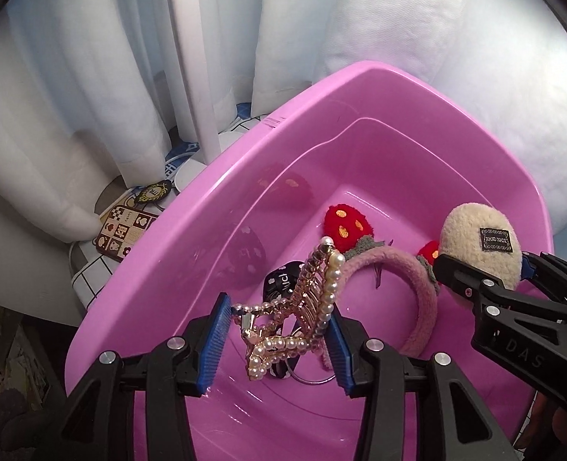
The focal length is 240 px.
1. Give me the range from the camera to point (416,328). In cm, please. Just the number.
24.2
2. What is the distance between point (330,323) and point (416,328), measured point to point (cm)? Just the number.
22.0
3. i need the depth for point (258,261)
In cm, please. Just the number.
20.8
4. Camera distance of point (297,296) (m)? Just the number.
0.114
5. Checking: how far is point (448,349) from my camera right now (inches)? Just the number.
7.0
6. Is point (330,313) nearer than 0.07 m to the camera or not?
No.
